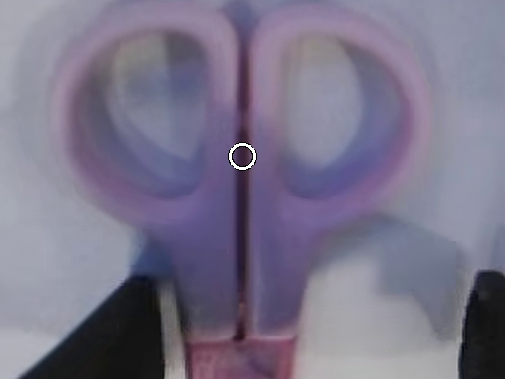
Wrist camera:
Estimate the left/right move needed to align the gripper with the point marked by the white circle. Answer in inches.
Left by 0.4 inches

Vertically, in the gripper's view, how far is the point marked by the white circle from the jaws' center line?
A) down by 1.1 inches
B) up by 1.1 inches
B

